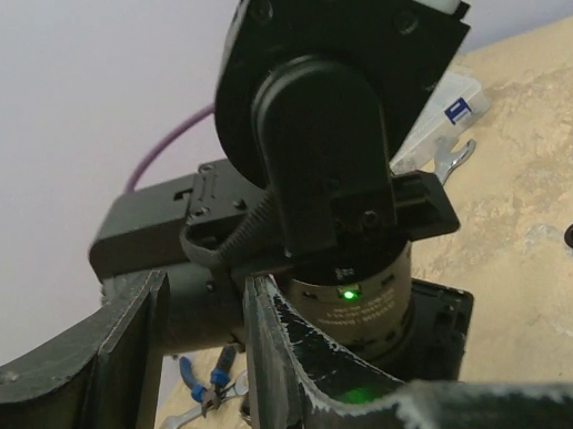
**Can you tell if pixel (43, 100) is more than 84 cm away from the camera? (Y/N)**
N

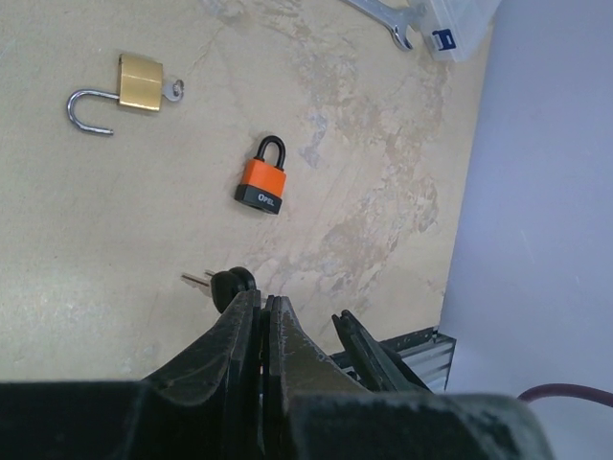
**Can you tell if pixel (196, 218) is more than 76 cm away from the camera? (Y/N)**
N

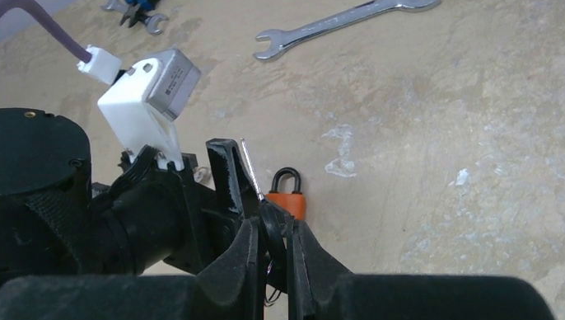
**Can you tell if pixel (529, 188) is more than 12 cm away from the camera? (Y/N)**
Y

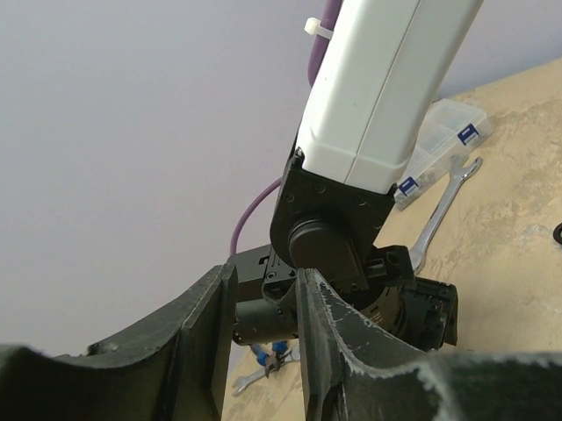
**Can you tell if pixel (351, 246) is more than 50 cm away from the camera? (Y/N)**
N

